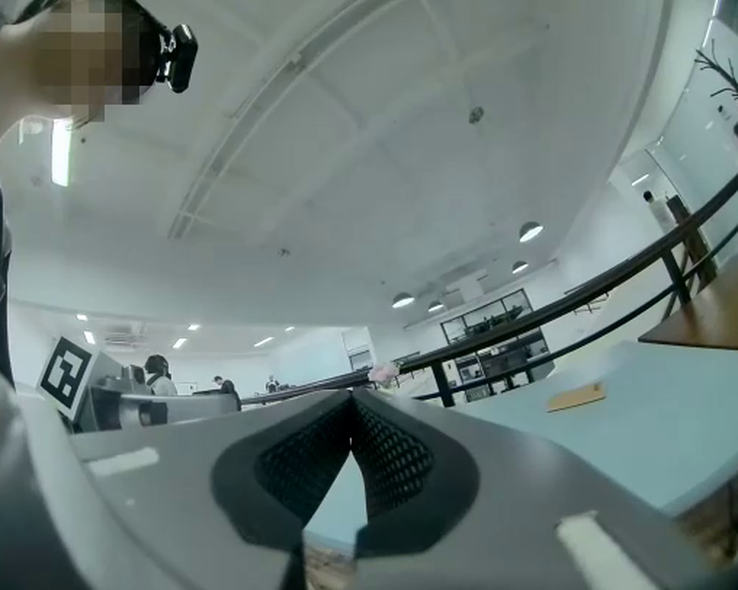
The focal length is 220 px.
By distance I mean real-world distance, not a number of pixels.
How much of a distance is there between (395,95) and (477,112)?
1.028 meters

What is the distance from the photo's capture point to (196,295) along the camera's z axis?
2.995 metres

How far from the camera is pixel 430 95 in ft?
7.141

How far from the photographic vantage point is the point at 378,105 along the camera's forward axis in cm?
220.1

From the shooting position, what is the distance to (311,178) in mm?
2929

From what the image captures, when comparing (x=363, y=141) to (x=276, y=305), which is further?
(x=276, y=305)

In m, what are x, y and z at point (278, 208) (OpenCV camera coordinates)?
(-1.451, -1.389, 3.202)

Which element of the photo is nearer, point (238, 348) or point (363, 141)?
point (363, 141)

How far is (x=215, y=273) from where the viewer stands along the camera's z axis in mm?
3231

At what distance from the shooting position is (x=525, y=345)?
6.565 metres

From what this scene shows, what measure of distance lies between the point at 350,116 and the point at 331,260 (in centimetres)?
307.1

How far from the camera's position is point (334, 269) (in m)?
5.148

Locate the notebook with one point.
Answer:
(574, 395)

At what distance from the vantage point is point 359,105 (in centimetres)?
214.4

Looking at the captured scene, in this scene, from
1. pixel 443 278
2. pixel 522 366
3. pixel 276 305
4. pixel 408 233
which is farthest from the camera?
pixel 443 278

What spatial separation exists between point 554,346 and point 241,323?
8.313 metres

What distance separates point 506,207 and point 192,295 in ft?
22.362

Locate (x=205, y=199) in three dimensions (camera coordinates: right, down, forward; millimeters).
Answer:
(-2187, -1270, 2350)
